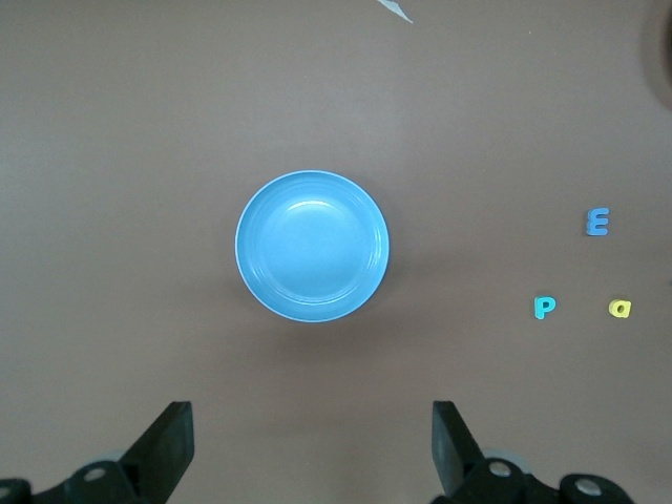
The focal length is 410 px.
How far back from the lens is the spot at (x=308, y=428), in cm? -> About 58.9 centimetres
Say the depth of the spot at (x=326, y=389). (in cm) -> About 57.9 centimetres
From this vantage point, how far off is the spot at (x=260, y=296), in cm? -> About 53.3 centimetres
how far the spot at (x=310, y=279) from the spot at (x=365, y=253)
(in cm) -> About 8.2 centimetres
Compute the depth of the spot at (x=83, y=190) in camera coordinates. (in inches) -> About 20.8 inches
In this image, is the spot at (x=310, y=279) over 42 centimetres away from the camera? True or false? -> True
